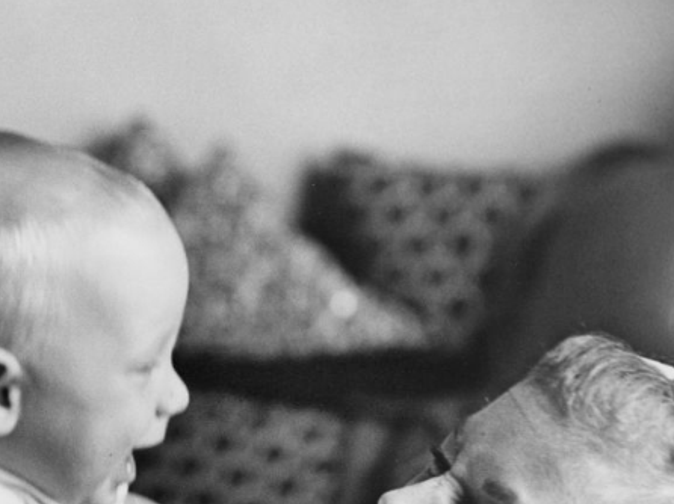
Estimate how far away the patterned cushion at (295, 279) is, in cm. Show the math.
Endpoints: (206, 161), (421, 347)
Real size ≈ 26.9 cm
Size in pixels = √((421 − 206)² + (347 − 161)²) = 284 px
Focal length ≈ 1250 px
Depth = focal length × real size / size in pixels = 1250 × 26.9 / 284 = 118.4 cm
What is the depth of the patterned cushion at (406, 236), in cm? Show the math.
Endpoints: (303, 176), (497, 267)
Real size ≈ 20.1 cm
Size in pixels = √((497 − 303)² + (267 − 176)²) = 214 px
Depth = focal length × real size / size in pixels = 1250 × 20.1 / 214 = 117.4 cm
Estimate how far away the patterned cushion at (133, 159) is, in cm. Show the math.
Endpoints: (96, 139), (177, 198)
Real size ≈ 8.8 cm
Size in pixels = √((177 − 96)² + (198 − 139)²) = 100 px
Depth = focal length × real size / size in pixels = 1250 × 8.8 / 100 = 110.0 cm
